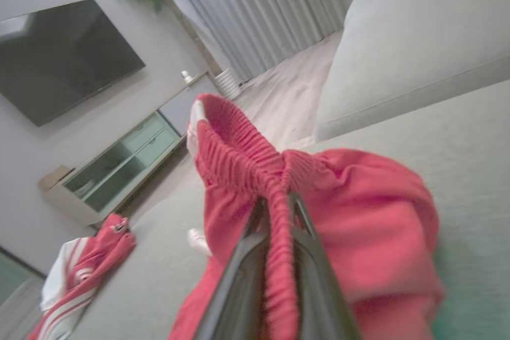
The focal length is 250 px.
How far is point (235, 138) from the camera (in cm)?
12.4
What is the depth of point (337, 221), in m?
0.116
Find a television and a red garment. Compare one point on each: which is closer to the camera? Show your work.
Television: pixel (54, 54), depth ≈ 186.7 cm
Red garment: pixel (366, 197), depth ≈ 12.2 cm
Comparison: 12.2 < 186.7
Answer: red garment
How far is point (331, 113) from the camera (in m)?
0.506
